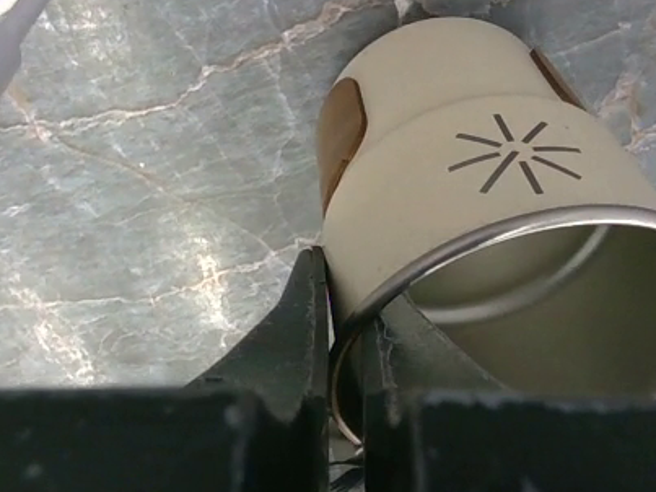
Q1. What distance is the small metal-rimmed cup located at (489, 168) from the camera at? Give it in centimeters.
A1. 11.0 cm

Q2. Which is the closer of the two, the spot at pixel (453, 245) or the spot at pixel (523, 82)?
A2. the spot at pixel (453, 245)

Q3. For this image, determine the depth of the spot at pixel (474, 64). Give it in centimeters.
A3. 13.8 cm

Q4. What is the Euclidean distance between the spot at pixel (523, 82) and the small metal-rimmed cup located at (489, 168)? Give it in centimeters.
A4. 3.6 cm

